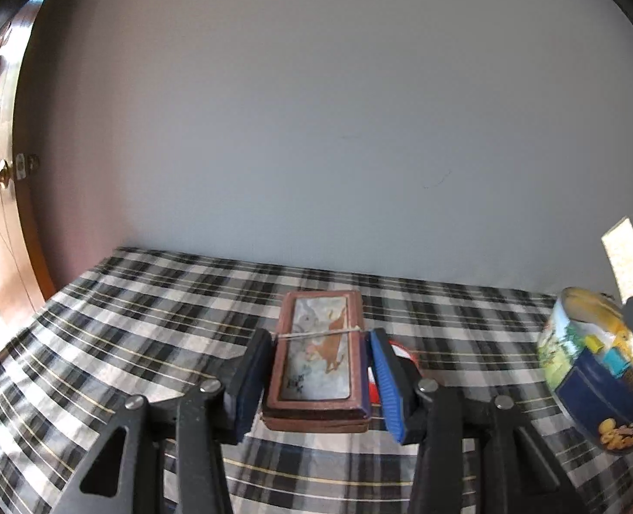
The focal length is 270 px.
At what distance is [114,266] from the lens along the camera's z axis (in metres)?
0.339

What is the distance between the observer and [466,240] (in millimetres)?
348

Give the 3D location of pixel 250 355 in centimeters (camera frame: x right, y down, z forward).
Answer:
(-2.5, 3.6, 9.1)

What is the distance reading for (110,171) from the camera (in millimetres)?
356

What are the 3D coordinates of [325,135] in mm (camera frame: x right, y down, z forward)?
(11, -158, 316)

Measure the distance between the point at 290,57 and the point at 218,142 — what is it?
0.155 meters

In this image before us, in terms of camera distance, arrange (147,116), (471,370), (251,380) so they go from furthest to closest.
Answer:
(147,116) > (471,370) > (251,380)

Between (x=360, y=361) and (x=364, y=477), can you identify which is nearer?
(x=360, y=361)

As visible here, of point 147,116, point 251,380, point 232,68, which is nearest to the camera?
point 251,380

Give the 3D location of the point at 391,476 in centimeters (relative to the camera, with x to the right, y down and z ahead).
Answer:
(4.9, 14.3, 12.3)

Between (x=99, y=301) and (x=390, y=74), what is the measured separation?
47.6cm

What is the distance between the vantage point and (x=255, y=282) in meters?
0.340

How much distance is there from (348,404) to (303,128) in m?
0.321

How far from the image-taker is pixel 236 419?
65mm

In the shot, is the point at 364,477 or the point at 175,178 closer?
the point at 364,477

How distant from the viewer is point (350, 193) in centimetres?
34.3

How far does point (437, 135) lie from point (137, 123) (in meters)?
0.457

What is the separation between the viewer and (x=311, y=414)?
0.082 meters

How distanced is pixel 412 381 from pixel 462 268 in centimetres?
34.9

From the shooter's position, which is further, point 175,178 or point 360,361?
point 175,178

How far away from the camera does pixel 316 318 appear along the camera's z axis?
0.384 ft

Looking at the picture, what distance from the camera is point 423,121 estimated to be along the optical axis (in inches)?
11.49

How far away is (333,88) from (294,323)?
0.992ft
